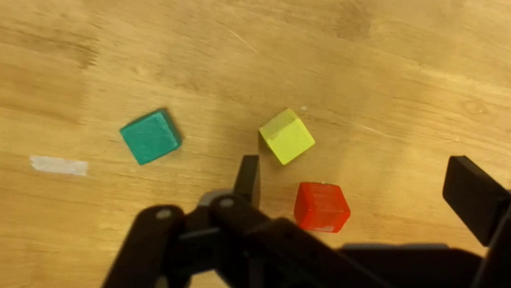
### Could you tell me the width of the red-orange block near (x=322, y=212)? No need to be exact.
5 cm.

### Could you tell me the width of the green block near (x=151, y=136)? No need to be exact.
4 cm.

